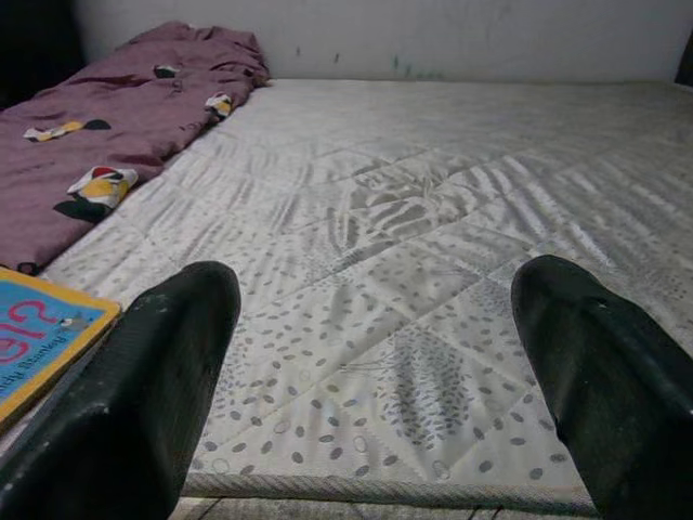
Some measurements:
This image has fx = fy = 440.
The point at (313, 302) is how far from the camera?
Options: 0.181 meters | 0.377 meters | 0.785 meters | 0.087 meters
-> 0.377 meters
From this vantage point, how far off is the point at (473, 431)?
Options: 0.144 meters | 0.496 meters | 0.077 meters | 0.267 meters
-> 0.267 meters
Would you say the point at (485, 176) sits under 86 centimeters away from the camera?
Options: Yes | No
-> Yes
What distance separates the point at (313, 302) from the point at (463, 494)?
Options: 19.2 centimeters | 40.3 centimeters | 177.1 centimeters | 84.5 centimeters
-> 19.2 centimeters
